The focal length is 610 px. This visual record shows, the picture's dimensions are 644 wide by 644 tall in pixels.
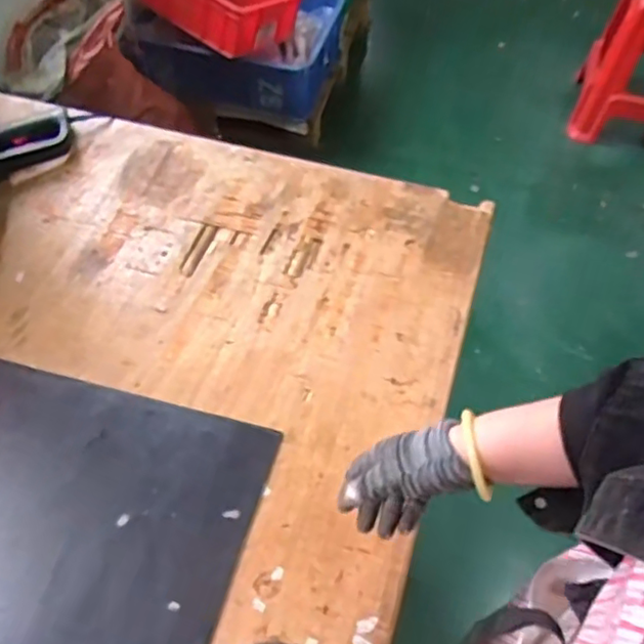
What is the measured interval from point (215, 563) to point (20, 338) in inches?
15.36

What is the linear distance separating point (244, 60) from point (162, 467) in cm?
141.2

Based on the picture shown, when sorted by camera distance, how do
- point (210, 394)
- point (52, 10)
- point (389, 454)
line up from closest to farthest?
point (389, 454)
point (210, 394)
point (52, 10)

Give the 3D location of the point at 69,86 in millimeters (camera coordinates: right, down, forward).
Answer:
(-580, -540, 1377)

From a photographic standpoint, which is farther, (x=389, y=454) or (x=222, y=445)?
(x=222, y=445)

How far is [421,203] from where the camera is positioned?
90.0 cm

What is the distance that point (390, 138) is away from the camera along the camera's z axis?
2.130 m

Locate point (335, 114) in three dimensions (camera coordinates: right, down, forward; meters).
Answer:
(0.045, -0.709, 2.070)

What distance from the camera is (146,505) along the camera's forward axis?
0.668 metres

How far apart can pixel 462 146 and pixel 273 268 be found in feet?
4.455

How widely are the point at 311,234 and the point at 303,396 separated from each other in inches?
10.03

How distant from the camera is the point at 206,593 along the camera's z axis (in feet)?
2.059

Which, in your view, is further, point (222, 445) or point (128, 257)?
point (128, 257)

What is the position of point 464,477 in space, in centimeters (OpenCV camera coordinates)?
(11.1, 12.1, 48.7)

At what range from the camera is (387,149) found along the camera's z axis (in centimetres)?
206.8

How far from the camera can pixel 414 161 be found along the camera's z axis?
2032 mm

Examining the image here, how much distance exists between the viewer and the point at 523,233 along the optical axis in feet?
6.033

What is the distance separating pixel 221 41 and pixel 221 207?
3.371ft

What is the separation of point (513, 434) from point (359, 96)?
6.268ft

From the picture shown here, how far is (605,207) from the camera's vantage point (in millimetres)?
1916

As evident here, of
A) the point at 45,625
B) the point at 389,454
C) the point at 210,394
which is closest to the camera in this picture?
the point at 389,454

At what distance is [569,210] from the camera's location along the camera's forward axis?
1909 millimetres

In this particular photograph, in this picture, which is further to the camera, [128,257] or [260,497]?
[128,257]
